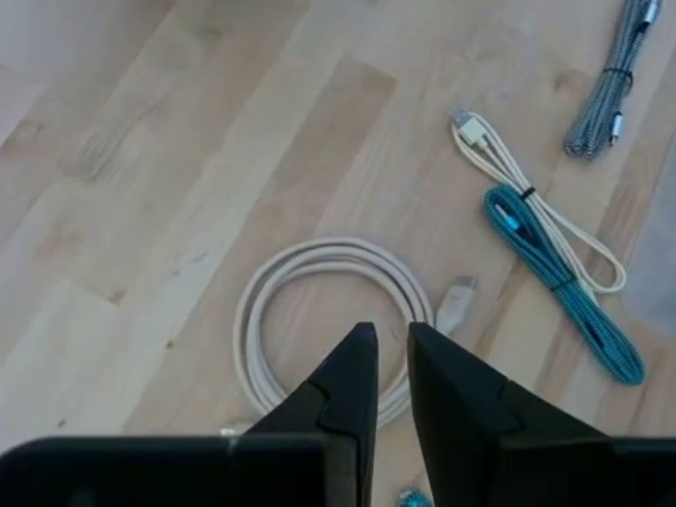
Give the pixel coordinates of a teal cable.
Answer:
[562,282]

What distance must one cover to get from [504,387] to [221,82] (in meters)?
0.342

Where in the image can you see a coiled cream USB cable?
(330, 317)

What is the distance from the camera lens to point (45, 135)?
34.3cm

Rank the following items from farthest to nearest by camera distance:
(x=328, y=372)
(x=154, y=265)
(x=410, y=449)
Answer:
(x=154, y=265) > (x=410, y=449) > (x=328, y=372)

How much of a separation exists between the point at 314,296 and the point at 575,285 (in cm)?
18.3

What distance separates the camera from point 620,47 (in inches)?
14.06

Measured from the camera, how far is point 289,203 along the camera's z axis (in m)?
0.335

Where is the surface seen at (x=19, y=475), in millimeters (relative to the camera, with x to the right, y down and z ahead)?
(-25, 18, 36)

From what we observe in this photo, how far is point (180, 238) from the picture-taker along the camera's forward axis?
1.078 ft

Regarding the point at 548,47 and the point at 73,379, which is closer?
the point at 73,379

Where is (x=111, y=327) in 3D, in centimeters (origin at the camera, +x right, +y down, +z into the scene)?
(-15.5, 5.1, 31.5)

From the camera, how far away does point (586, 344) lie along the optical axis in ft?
1.039

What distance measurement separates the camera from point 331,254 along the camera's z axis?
0.319 meters

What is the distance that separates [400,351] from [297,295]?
8.1 centimetres

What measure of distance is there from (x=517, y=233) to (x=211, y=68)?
0.862ft

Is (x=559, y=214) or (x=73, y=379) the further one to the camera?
(x=559, y=214)

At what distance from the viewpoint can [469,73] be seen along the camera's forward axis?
0.359 m

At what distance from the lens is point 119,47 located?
14.15 inches
